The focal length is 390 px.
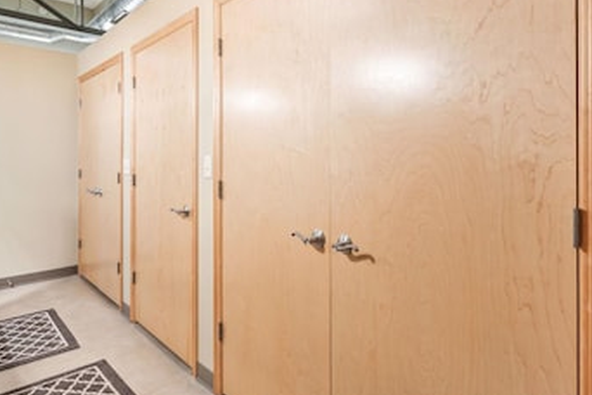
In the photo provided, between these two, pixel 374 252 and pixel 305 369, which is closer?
pixel 374 252

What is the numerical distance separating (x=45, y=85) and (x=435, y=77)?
4.55 metres

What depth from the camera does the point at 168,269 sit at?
9.21 ft

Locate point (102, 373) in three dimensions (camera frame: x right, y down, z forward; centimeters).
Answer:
(-123, 109, 267)

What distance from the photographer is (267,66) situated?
5.97ft

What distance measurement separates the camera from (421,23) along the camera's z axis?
1213 mm

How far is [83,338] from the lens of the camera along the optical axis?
315 centimetres

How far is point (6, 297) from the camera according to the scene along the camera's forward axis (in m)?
4.03

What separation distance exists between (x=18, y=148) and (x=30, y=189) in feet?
1.54

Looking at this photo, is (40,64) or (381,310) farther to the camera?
(40,64)

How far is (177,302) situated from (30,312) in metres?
1.84

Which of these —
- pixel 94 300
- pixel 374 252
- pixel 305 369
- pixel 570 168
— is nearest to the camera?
pixel 570 168

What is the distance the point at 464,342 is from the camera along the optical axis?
4.07 feet

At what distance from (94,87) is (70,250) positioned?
1926 millimetres

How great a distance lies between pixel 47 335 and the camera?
3.20m

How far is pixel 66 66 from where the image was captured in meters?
4.35

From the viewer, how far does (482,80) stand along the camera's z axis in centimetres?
110

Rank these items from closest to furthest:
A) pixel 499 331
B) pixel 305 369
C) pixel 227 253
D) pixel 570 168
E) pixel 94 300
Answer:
pixel 570 168
pixel 499 331
pixel 305 369
pixel 227 253
pixel 94 300

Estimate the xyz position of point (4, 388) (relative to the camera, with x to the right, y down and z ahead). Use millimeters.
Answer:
(-1740, 1112, 2506)

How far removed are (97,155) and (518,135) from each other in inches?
154

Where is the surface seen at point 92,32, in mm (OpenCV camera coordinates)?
(-2239, -1846, 4153)

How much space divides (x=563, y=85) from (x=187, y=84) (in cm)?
203

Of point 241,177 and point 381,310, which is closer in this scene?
point 381,310
